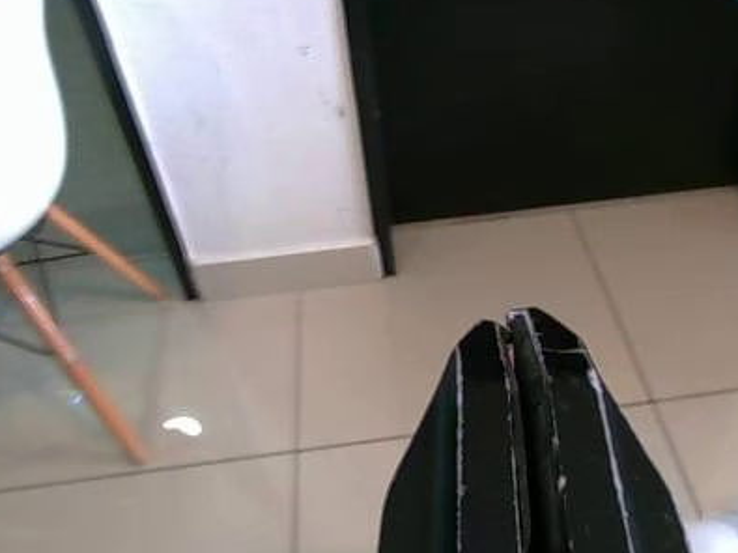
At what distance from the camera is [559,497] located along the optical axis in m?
0.071

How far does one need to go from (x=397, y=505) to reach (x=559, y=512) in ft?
0.057

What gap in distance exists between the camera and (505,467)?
0.074m

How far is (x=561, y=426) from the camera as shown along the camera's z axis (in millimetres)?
77

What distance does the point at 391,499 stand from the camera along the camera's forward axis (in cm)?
8.3

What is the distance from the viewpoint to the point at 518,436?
0.079m

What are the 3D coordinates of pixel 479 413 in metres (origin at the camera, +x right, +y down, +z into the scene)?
(0.012, 0.014, 0.080)

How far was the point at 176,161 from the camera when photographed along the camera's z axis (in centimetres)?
122.9

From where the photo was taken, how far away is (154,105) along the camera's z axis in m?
1.162

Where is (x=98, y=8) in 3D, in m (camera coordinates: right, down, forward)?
(-0.365, -0.365, 1.062)

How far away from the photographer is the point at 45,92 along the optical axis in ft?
3.114

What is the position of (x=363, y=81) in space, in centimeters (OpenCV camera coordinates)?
(-0.7, -29.5, 114.1)

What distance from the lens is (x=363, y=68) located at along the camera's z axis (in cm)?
112.7

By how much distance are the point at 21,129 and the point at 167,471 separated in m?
0.544
